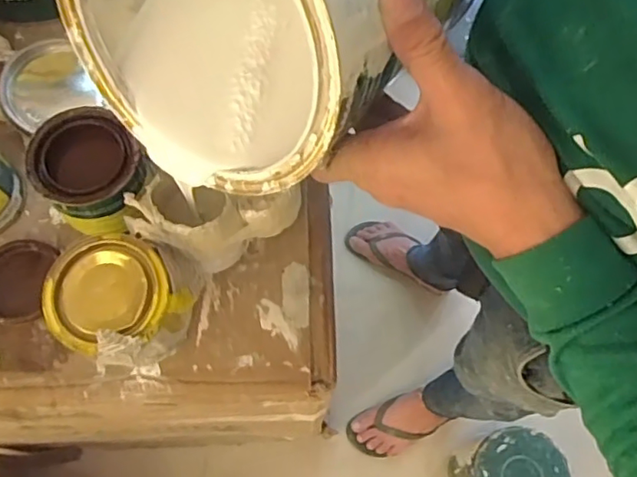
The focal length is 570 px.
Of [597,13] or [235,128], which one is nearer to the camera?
[597,13]

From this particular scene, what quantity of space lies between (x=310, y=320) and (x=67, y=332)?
0.165m

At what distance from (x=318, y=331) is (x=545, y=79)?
0.233 meters

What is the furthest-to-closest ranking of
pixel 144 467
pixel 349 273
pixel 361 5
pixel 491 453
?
pixel 349 273 > pixel 144 467 > pixel 491 453 > pixel 361 5

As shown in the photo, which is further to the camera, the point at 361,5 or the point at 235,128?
the point at 235,128

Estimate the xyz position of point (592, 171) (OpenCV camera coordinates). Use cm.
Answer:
(12.5, -3.1, 26.3)

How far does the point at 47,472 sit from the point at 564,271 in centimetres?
117.2

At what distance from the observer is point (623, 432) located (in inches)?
10.27

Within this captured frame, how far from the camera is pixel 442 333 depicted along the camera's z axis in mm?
1320

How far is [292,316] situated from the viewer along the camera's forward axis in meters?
0.420

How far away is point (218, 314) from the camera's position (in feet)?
1.368

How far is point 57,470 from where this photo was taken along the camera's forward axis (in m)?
1.140

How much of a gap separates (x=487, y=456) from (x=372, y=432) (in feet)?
0.843

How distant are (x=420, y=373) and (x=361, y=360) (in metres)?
0.132

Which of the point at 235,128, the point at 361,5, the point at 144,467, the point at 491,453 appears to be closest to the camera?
the point at 361,5

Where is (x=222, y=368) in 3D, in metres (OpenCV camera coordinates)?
(-0.068, 0.092, 0.407)

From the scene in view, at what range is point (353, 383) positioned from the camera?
1.253 m

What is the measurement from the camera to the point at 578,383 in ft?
0.902

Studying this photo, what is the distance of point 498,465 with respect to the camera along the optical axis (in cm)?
100.4

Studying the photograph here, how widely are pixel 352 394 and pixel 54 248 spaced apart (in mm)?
917

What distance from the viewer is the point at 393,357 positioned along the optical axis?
50.81 inches

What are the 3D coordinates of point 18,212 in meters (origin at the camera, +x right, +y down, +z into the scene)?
(-0.226, -0.020, 0.432)

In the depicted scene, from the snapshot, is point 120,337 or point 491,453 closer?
point 120,337
